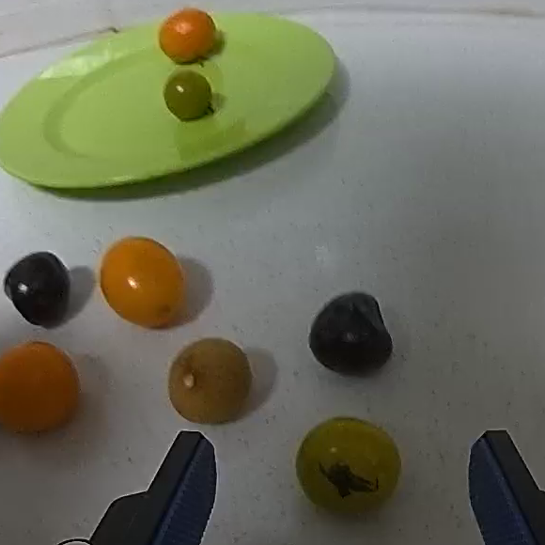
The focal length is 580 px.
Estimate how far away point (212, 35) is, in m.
0.362
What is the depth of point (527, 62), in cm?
36.9
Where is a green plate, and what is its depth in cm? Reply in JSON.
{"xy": [90, 122], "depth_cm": 32.7}
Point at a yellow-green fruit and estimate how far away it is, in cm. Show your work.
Location: (346, 457)
Opposite edges: (296, 465), (400, 465)
Size in pixels = 400 − 296 = 104 px
Actual size ≈ 2.9 cm
Depth = focal length × actual size / size in pixels = 580 × 2.9 / 104 = 16.2 cm
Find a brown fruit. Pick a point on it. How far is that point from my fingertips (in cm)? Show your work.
Where the fingertips would meet: pixel (346, 446), depth ≈ 12.9 cm
Brown fruit: pixel (210, 372), depth ≈ 17.4 cm
Ahead = object depth − fingertip depth = 17.4 − 12.9 = 4.5 cm
Right of the fingertips ≈ -4.1 cm
Down from the fingertips ≈ -1.0 cm
Total distance = √(ahead² + right² + down²) = √(4.5² + (-4.1)² + (-1.0)²) = 6.2 cm
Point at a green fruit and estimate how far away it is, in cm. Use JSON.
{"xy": [190, 97], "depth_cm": 30.4}
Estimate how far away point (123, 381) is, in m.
0.200
